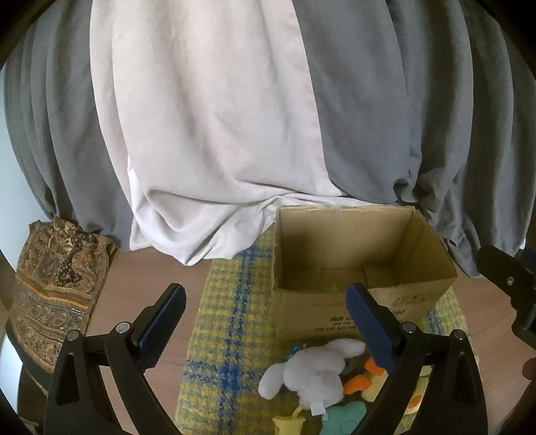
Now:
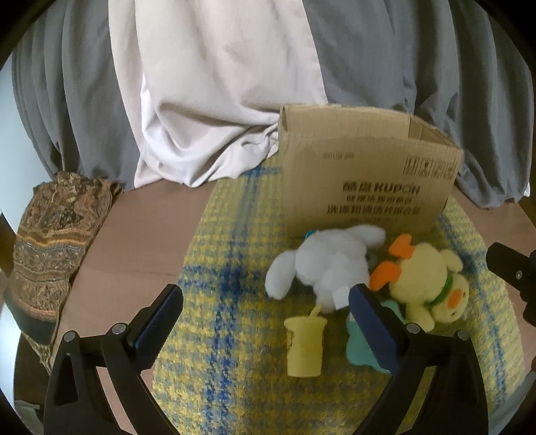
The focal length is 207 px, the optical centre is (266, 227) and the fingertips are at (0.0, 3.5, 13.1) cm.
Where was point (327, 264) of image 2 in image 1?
[308, 384]
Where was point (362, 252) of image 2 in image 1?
[340, 370]
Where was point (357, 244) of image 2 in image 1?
[336, 364]
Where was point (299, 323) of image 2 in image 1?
[283, 423]
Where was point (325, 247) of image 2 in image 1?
[308, 370]
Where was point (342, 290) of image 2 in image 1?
[318, 405]
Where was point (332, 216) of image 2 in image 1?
[319, 332]
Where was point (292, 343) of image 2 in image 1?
[278, 434]
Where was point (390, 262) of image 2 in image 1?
[363, 376]
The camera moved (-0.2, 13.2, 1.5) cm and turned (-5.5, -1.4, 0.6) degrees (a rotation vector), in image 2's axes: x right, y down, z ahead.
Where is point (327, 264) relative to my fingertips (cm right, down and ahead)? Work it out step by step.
Same point in image 1: (308, 384)
Lens distortion: too large to triangulate
Estimated depth ≈ 19.1 cm
Right of the camera ≈ 5.9 cm
Down from the camera ≈ 3.6 cm
From the fingertips = (right, down, depth) - fingertips = (5.9, 3.6, 19.1) - (0.0, 3.5, 13.1) = (5.9, 0.1, 6.0) cm
Between the fingers? no
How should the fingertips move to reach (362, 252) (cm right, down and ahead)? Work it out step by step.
Same point in image 1: (340, 370)
Lens distortion: too large to triangulate
Estimated depth ≈ 20.4 cm
Right of the camera ≈ 10.4 cm
Down from the camera ≈ 2.7 cm
From the fingertips = (right, down, depth) - fingertips = (10.4, 2.7, 20.4) - (0.0, 3.5, 13.1) = (10.4, -0.8, 7.3) cm
Between the fingers? no
